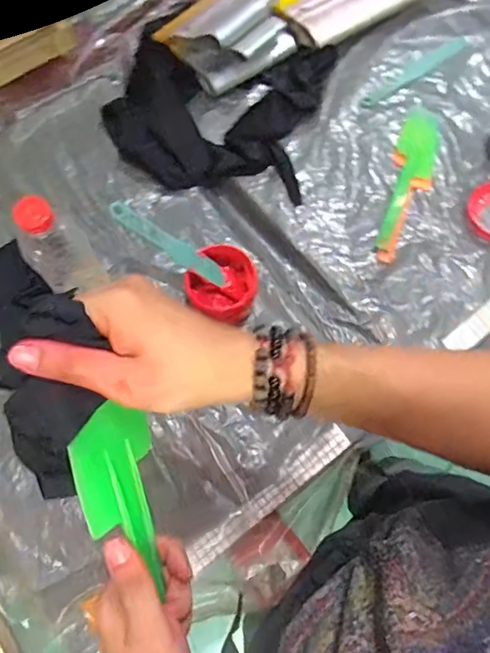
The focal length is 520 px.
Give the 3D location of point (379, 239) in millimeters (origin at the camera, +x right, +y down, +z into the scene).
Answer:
(187, -121, 728)

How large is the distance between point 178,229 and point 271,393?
0.453 metres

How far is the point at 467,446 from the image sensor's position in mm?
345

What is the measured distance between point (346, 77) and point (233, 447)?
1.905 feet

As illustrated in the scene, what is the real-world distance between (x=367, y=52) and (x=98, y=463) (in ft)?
2.565

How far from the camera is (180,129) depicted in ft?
2.482

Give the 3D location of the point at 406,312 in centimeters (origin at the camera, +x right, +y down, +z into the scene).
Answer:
(21.5, -1.8, 69.5)

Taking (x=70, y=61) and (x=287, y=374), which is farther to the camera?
(x=70, y=61)

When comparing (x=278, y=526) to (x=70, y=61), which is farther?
(x=70, y=61)

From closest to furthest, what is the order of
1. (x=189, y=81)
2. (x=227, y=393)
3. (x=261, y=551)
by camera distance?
(x=227, y=393)
(x=261, y=551)
(x=189, y=81)

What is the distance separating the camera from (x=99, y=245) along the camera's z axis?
71.9 centimetres

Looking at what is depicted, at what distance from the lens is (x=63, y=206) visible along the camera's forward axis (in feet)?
2.405

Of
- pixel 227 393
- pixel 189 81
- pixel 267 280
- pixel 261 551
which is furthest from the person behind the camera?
pixel 189 81

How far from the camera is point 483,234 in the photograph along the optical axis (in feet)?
2.408

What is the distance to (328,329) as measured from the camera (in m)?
0.693

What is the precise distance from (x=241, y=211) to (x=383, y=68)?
1.108ft

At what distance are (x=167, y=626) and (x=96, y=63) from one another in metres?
0.788

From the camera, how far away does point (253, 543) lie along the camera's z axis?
1.972 feet

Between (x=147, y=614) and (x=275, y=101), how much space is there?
0.718 metres

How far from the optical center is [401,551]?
1.105ft

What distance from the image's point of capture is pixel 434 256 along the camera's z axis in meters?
0.725

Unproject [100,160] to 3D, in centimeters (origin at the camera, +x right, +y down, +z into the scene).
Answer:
(-21.2, -24.3, 76.7)

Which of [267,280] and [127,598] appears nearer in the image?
[127,598]
